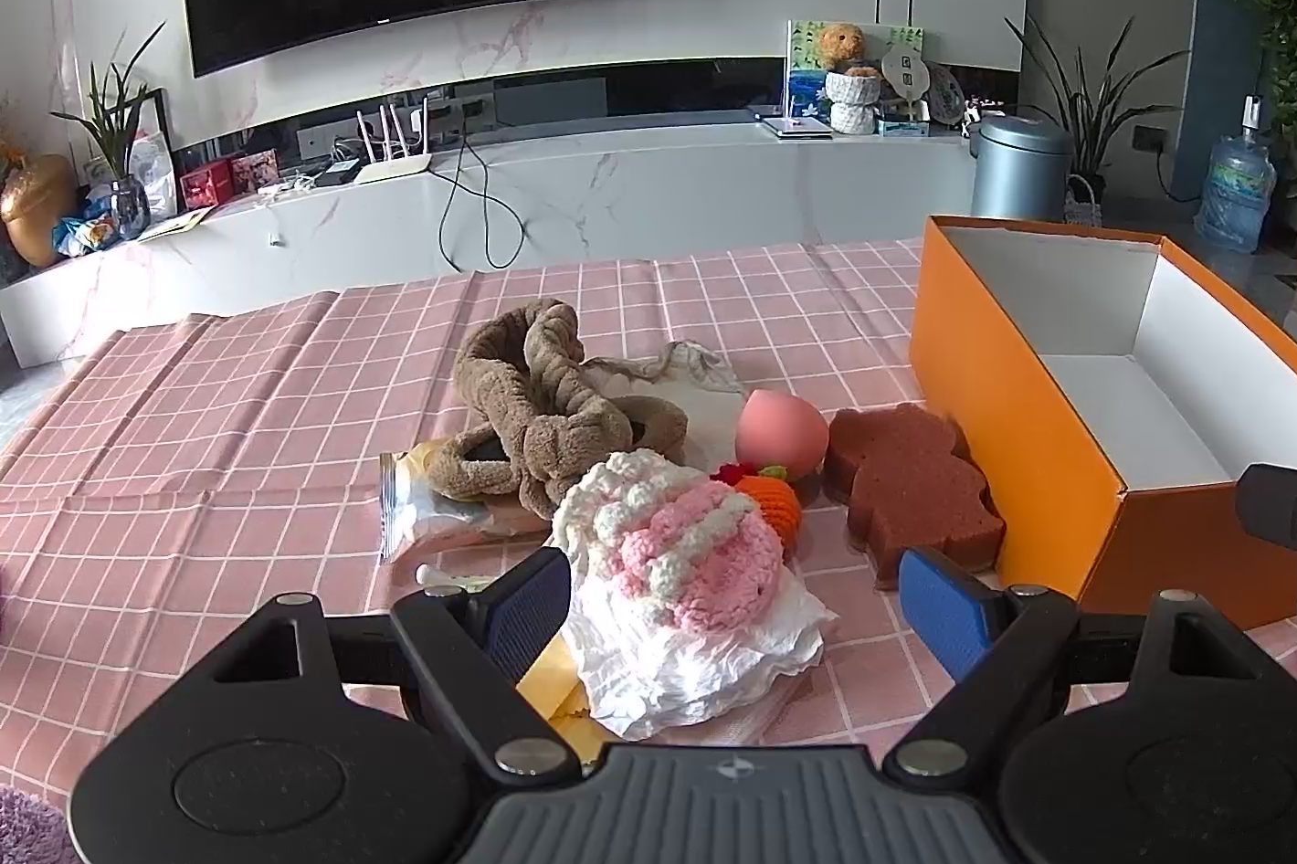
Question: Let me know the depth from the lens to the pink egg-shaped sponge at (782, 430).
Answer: around 36.9 centimetres

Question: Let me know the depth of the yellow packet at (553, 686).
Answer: around 26.9 centimetres

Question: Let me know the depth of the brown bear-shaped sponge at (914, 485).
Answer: around 35.2 centimetres

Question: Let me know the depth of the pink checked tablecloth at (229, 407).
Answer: around 46.6 centimetres

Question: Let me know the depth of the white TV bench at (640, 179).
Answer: around 156.6 centimetres

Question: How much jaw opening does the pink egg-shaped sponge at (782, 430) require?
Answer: around 5.1 centimetres

